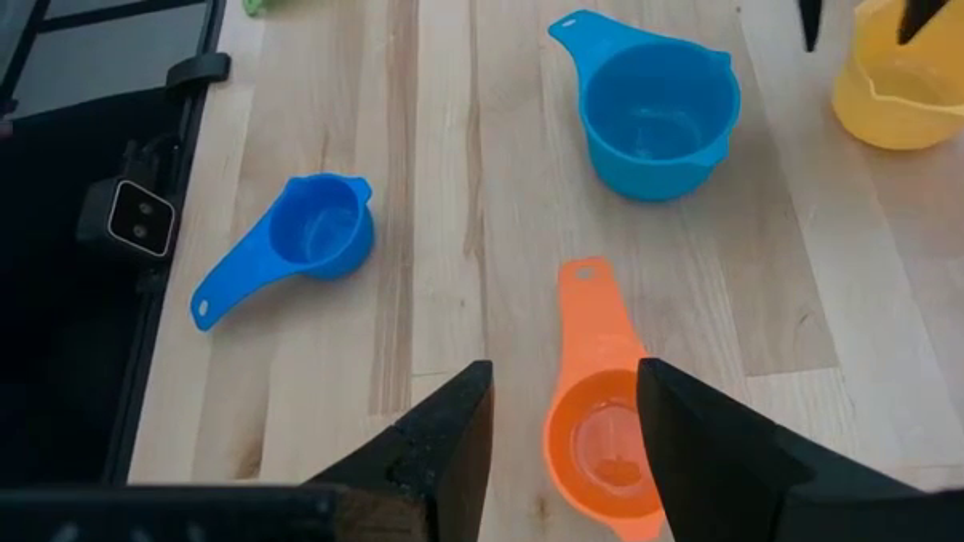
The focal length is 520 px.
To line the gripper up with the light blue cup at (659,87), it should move 8 cm to the right and 6 cm up.
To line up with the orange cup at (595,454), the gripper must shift right.
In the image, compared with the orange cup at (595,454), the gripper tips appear higher.
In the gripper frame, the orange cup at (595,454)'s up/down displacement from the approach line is 12 cm down.
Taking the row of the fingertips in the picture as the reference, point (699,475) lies below it.
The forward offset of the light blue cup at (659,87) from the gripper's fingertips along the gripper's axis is 24 cm.
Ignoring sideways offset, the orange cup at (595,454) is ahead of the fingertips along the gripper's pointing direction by 12 cm.
